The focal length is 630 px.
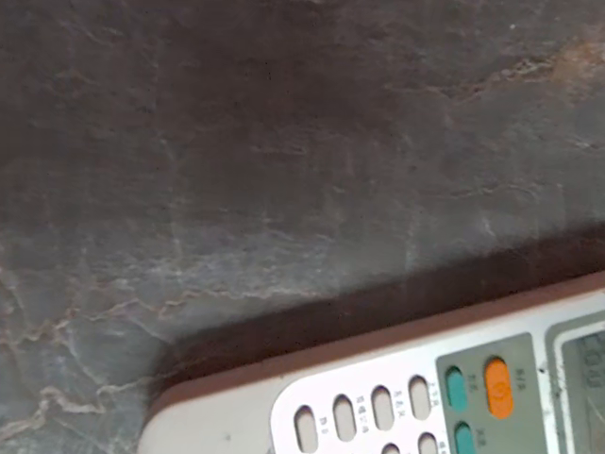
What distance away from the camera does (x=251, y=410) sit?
0.152 meters

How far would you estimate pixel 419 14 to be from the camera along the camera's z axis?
6.06 inches

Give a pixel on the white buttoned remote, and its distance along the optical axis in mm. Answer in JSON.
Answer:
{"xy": [410, 447], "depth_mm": 158}

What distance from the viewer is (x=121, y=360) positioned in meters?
0.161

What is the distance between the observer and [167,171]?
15.4cm

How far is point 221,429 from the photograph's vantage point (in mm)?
151

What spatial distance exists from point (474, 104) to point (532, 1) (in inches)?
1.16

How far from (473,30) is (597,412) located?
3.90 inches

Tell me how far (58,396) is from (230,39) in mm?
88

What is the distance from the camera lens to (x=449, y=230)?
165 millimetres

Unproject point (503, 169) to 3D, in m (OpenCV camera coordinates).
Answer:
(0.054, -0.014, 0.163)

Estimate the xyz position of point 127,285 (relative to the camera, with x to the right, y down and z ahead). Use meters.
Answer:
(-0.040, 0.012, 0.158)

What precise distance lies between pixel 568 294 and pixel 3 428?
0.138 meters

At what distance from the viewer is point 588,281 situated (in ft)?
0.530

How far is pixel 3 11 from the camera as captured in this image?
0.145m
